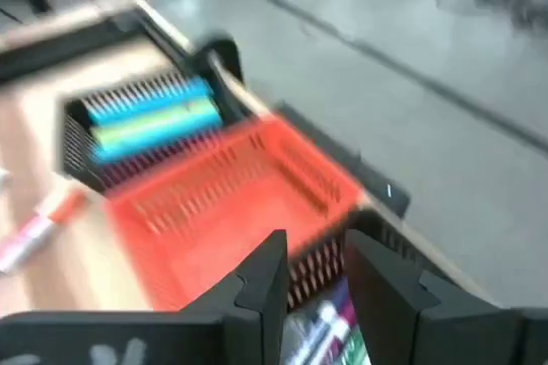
### Hey, if someone wanted to slide the orange bin at column 196, row 213 so it lines up with the gripper, would they push it right or left in the photo?
[A] left [B] right
B

### If the magenta marker at column 329, row 349 is your reference, is the orange bin at column 196, row 213 up or down in this image?
[A] down [B] up
B

### Left or right: which way does the magenta marker at column 329, row 349 travel to reach the orange bin at column 196, row 213 in this shot?
[A] left [B] right
A

